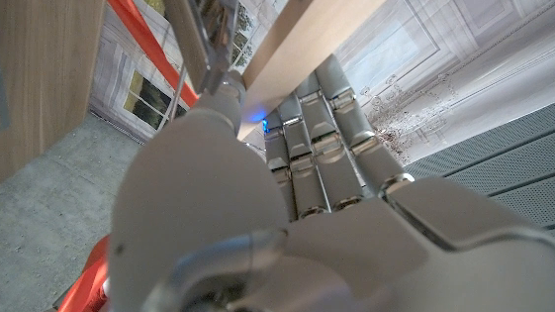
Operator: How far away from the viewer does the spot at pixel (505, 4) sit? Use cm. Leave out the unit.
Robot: 40.4
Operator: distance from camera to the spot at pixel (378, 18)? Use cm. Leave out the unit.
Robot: 44.6
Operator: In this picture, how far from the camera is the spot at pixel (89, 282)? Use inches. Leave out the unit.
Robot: 9.1
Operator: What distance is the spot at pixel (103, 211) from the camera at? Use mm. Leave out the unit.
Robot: 713
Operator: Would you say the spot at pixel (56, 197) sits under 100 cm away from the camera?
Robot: yes
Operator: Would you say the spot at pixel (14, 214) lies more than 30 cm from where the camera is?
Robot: yes
